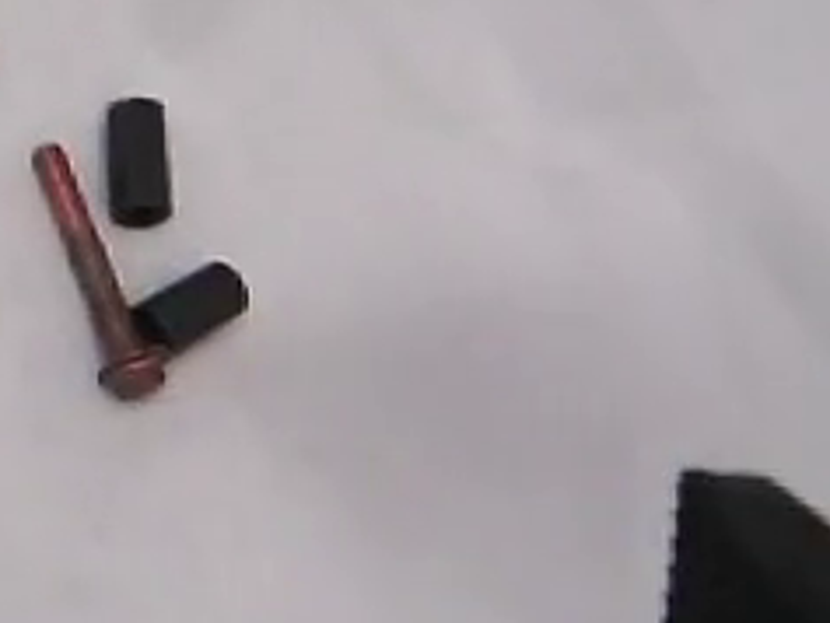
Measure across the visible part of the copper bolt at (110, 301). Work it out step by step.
Real size ≈ 7.3 cm
Endpoints: (64, 153), (140, 397)
Size in pixels = √((140 − 64)² + (397 − 153)²) = 256 px
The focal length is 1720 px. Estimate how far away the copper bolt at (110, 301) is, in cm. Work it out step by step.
Depth = focal length × real size ÷ size in pixels = 1720 × 7.3 ÷ 256 = 49.0 cm
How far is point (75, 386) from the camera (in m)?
0.467
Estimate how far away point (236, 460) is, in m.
0.489
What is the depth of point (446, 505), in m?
0.530
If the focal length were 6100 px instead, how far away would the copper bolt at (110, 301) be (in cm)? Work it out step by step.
Depth = focal length × real size ÷ size in pixels = 6100 × 7.3 ÷ 256 = 173.9 cm
